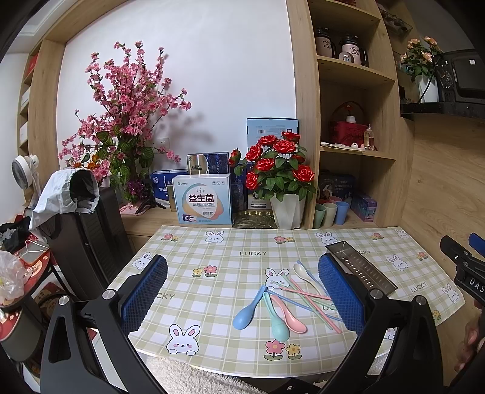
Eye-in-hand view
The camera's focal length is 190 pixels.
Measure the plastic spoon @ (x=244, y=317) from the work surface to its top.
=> 1.8 centimeters.
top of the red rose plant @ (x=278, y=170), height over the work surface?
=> 37.4 centimeters.
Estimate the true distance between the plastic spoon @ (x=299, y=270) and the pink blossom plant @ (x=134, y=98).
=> 118.7 centimeters.
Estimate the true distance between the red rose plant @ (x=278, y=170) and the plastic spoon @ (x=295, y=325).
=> 50.4 centimeters.
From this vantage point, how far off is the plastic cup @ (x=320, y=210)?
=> 80.8 centimeters.
